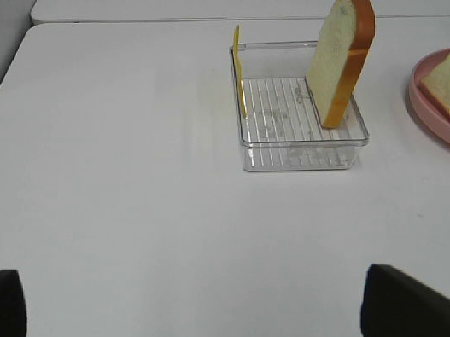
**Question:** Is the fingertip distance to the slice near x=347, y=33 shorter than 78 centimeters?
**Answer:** yes

